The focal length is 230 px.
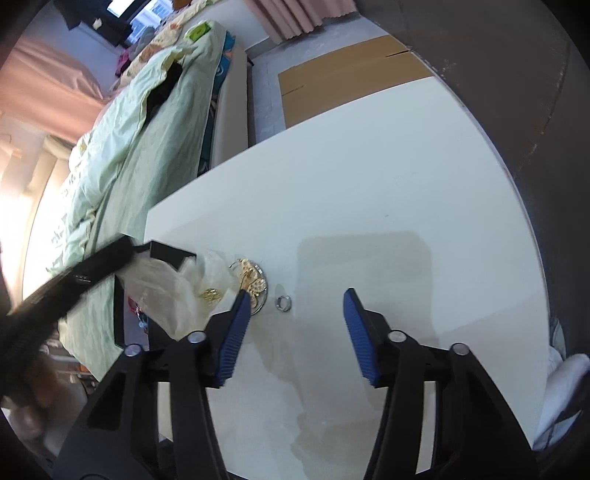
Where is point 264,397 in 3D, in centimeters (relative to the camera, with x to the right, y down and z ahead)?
(-2.6, 13.8, 15.7)

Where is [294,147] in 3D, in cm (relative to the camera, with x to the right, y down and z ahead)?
(-0.2, -8.7, 21.3)

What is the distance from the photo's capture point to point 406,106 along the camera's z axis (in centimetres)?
16.6

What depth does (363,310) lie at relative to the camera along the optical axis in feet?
0.34

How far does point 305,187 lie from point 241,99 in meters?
0.91

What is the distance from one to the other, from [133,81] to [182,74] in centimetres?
20.2

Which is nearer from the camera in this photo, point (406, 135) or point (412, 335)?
point (412, 335)

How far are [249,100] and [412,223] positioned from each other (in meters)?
1.18

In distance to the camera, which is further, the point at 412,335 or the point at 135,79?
the point at 135,79

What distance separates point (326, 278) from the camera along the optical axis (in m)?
0.17

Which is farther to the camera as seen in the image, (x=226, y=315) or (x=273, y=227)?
(x=273, y=227)

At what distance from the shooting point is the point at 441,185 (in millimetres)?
139

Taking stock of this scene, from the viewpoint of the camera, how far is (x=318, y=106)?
32.87 inches

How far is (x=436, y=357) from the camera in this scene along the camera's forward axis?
67 millimetres

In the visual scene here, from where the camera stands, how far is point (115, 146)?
505 mm

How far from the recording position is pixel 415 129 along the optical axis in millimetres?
158

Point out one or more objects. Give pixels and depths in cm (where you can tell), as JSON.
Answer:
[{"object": "pale sheer pouch", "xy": [173, 284]}, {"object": "green quilt", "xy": [148, 129], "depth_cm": 51.4}, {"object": "small silver ring", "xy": [283, 303]}, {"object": "blurred black bar", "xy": [63, 284]}]

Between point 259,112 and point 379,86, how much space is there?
598 millimetres
